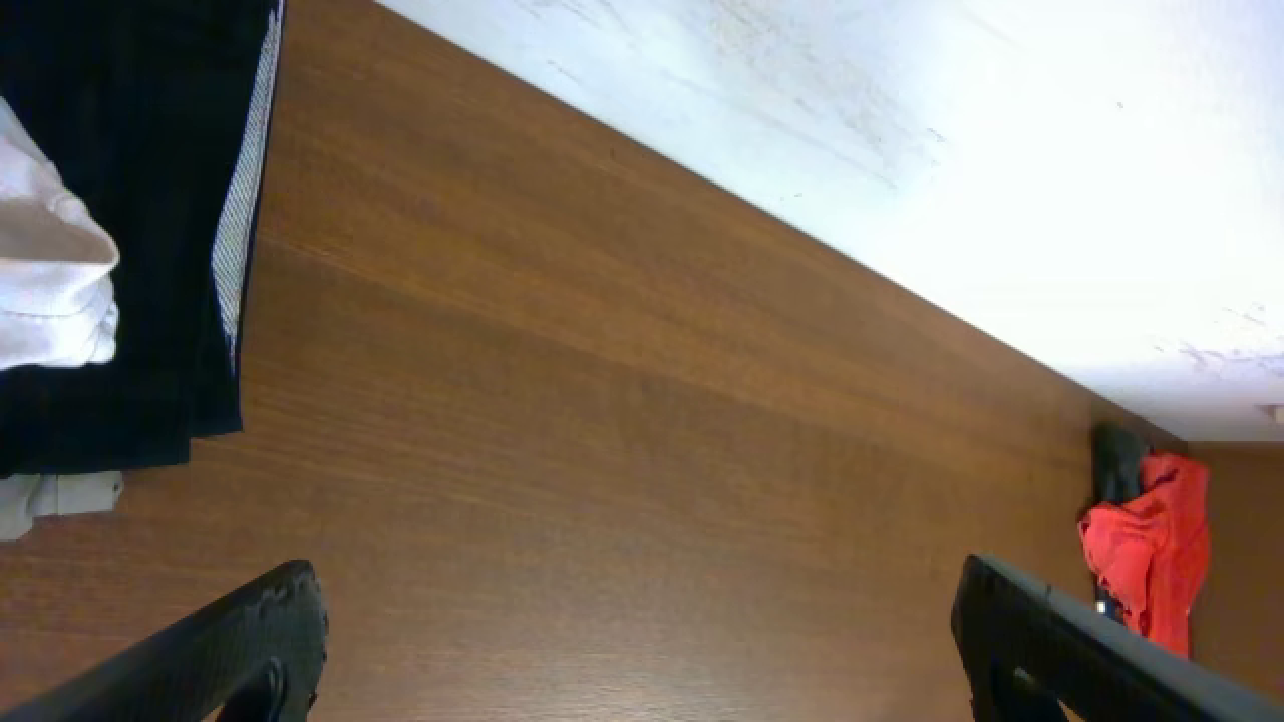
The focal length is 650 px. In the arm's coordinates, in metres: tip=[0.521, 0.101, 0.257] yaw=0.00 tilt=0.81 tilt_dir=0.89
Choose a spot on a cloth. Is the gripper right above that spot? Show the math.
Cloth: pixel (61, 253)
Where the gripper would land: (335, 494)
Offset right in the image ≈ -0.099 m
Offset up in the image ≈ 0.081 m
Image right, in the arm's axes = (cos(yaw), sin(yaw)) = (cos(0.00), sin(0.00)) = (1.000, 0.000)
Image up, in the arm's axes = (-sin(yaw), cos(yaw)) = (0.000, 1.000)
Move = offset right · image right + offset up · image up = -0.099 · (1.000, 0.000) + 0.081 · (0.000, 1.000) = (-0.099, 0.081) m
Target = tip + move = (0.521, 0.101) + (-0.099, 0.081) = (0.422, 0.182) m
Length of the move = √((-0.099)² + 0.081²) = 0.128 m
Lined up (within 0.02 m)? 0.128 ≥ 0.02, so no
